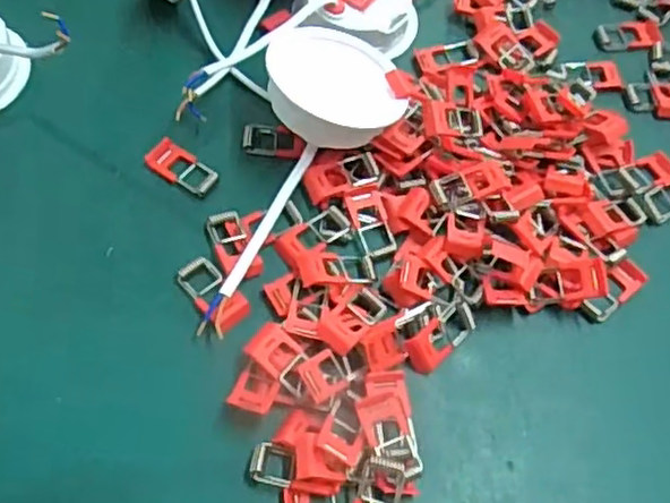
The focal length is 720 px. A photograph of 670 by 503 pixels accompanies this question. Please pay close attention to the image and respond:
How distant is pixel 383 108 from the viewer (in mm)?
354

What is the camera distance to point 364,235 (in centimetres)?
35.2

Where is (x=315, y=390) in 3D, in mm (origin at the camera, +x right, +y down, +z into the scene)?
(-8, 59, 304)

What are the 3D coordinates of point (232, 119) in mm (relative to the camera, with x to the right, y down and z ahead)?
(-55, -70, 382)

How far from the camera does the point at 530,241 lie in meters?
0.343

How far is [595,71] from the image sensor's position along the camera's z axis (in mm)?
416

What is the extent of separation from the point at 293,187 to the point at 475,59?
138 mm

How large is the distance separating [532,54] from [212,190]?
20.0 cm

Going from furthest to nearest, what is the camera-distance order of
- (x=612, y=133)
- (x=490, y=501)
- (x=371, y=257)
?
(x=612, y=133) → (x=371, y=257) → (x=490, y=501)

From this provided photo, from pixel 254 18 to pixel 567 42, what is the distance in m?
0.186

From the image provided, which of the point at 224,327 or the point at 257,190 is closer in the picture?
the point at 224,327

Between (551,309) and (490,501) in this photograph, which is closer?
(490,501)

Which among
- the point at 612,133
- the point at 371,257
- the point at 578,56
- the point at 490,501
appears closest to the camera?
the point at 490,501

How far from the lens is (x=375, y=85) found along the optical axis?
0.360 m

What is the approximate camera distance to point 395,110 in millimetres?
356

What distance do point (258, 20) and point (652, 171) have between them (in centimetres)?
22.8

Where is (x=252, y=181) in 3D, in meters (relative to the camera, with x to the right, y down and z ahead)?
(-0.042, -0.035, 0.362)

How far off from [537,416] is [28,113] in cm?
29.3

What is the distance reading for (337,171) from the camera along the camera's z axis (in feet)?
1.186

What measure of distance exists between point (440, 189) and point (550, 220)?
5.8 centimetres

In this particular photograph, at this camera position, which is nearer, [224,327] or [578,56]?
[224,327]

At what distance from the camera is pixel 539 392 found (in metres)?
0.328

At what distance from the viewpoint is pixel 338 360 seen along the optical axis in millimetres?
314
